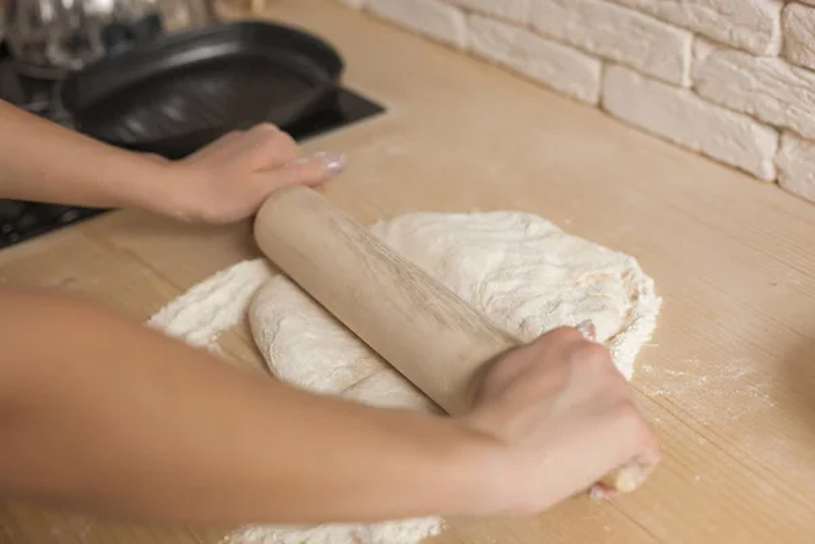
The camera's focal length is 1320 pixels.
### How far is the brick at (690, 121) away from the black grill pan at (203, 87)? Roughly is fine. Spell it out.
nineteen inches

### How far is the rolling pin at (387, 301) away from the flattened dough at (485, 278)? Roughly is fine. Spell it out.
four inches

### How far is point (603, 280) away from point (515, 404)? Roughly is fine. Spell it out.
nine inches

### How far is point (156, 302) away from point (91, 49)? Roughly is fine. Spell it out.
seventeen inches

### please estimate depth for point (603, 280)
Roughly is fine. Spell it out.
thirty-eight inches

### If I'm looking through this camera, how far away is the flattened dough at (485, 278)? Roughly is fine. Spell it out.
thirty-eight inches

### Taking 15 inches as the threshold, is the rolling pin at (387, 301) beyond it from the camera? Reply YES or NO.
YES

